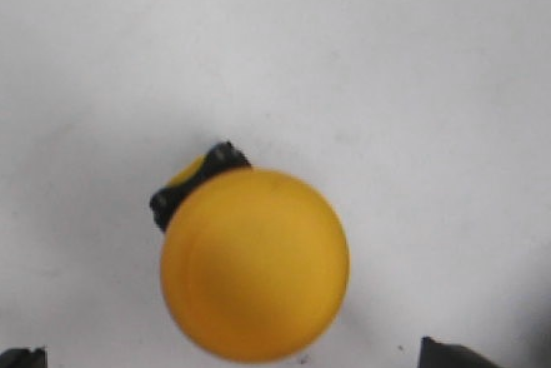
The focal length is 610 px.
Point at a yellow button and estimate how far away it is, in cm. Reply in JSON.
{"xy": [254, 252], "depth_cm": 11.9}
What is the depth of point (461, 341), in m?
0.211
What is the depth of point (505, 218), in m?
0.205
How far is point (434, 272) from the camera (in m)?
0.206
